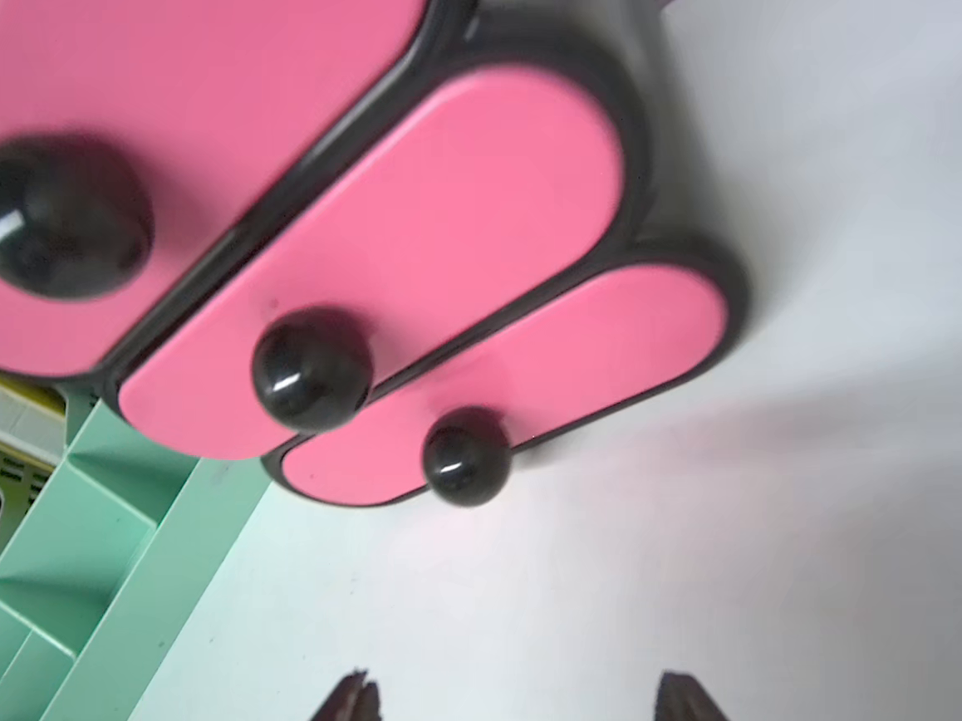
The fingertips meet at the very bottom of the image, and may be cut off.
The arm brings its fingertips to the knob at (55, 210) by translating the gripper 8 cm left, 7 cm up and 4 cm forward.
